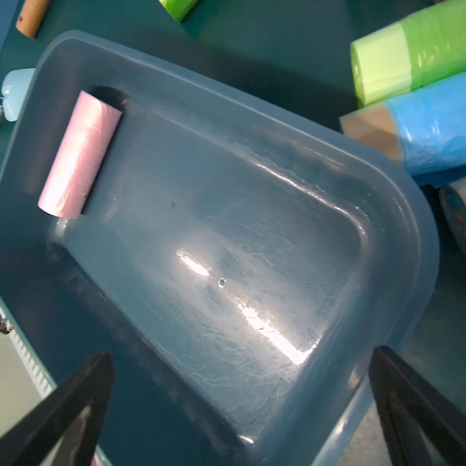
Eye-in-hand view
(1) Drag the green roll at 456,36 horizontally toward the nearest side edge of the frame. Which of its sides is at the back, right or left?
Solution: Left.
(2) Suppose the green roll at 456,36 is centered in the frame; which way should the camera turn to center the pink roll at 94,119 instead, right or left?
Solution: Left.
(3) Would the pink roll at 94,119 lead if the pink roll at 94,119 and the green roll at 456,36 got reeled in toward the camera together?
Solution: No.
(4) For an observer way out past the pink roll at 94,119 and the green roll at 456,36, facing the camera, which would be the foreground object, the pink roll at 94,119 or the green roll at 456,36?
Solution: The pink roll.
